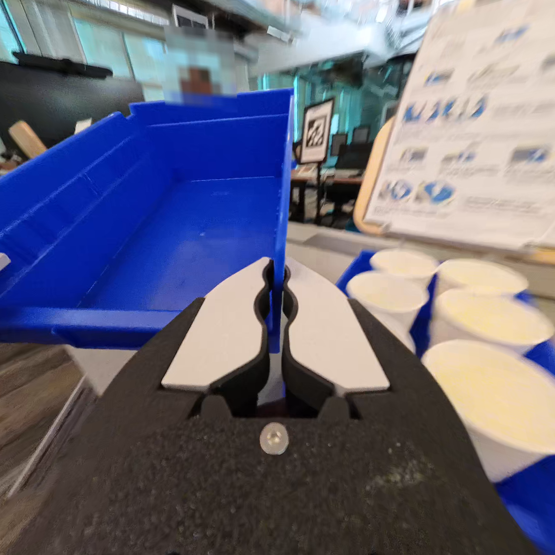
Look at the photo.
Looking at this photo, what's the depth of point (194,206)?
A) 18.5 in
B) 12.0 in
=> B
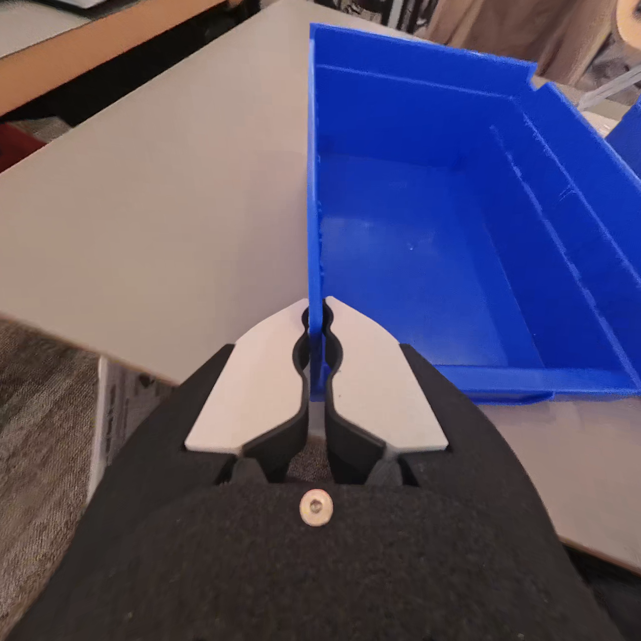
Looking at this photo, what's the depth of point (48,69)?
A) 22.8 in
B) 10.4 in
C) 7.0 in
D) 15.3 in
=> B
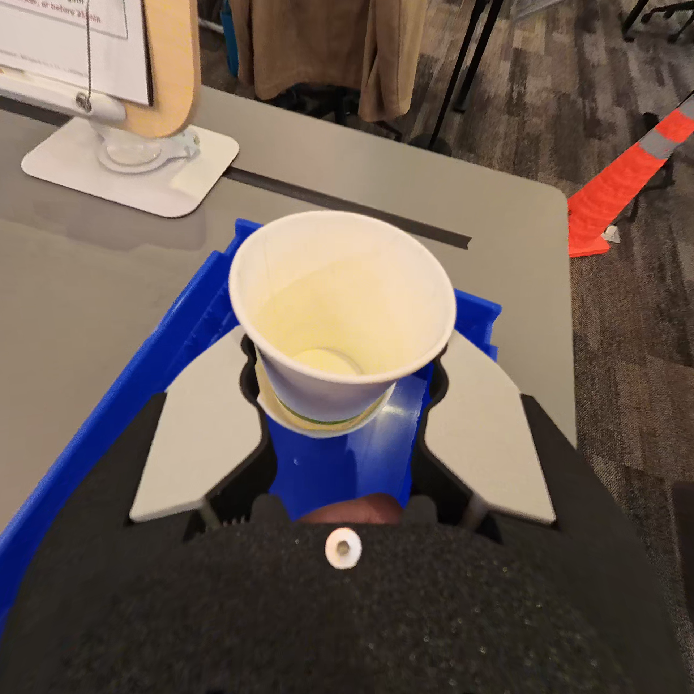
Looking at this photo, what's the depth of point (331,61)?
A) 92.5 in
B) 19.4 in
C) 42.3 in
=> C
